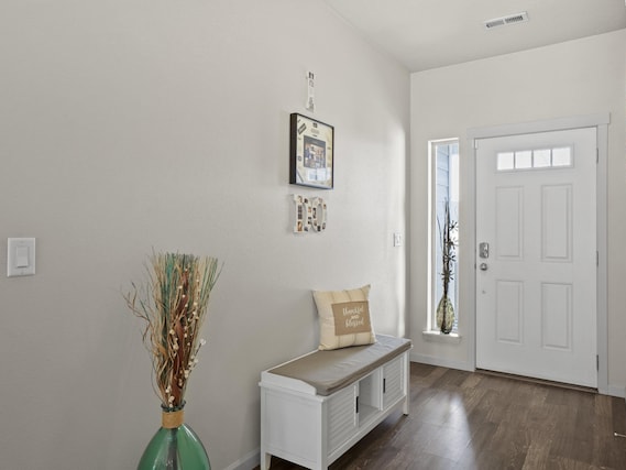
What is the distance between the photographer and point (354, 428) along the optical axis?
2397 millimetres

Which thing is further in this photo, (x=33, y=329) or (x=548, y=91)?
(x=548, y=91)

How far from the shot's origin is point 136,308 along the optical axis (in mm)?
1779

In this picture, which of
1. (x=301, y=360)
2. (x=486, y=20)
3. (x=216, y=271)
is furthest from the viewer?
(x=486, y=20)

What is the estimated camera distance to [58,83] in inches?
60.3

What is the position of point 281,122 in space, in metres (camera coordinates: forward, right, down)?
(2.55, -0.18, -0.64)

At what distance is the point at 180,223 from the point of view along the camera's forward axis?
1.96 meters

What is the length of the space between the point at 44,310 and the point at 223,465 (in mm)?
1185

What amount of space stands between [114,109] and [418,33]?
255cm

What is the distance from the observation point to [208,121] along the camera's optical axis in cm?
209

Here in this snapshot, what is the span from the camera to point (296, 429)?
218cm

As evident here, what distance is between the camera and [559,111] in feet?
11.6

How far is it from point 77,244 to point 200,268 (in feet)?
1.84

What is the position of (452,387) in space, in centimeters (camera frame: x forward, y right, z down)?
(349, 110, 120)

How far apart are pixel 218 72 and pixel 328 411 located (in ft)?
5.60

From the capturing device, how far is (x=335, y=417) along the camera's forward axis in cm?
222

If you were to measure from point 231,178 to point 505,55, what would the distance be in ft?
9.32

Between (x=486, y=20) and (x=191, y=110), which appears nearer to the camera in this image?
(x=191, y=110)

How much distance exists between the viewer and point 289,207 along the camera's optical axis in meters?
2.61

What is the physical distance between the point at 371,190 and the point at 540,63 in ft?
5.75

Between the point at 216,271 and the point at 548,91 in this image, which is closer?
the point at 216,271

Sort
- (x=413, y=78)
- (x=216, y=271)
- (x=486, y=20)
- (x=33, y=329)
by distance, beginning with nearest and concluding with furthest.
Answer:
(x=33, y=329), (x=216, y=271), (x=486, y=20), (x=413, y=78)

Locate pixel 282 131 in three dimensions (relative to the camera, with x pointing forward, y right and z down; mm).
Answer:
(2561, -175, -591)
